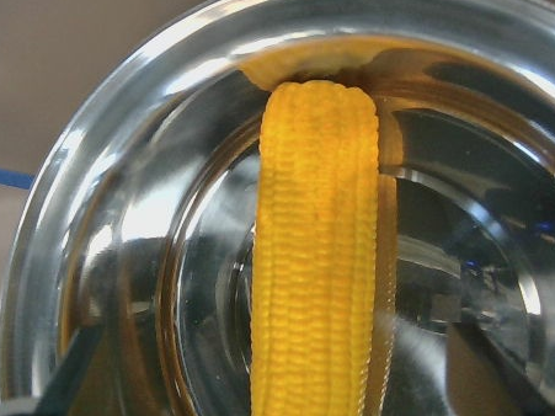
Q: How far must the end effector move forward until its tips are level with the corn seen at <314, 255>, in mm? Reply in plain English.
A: The forward offset of the corn seen at <314, 255> from the gripper's fingertips along the approach axis is 46 mm.
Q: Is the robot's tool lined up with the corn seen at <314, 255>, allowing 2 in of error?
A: Yep.
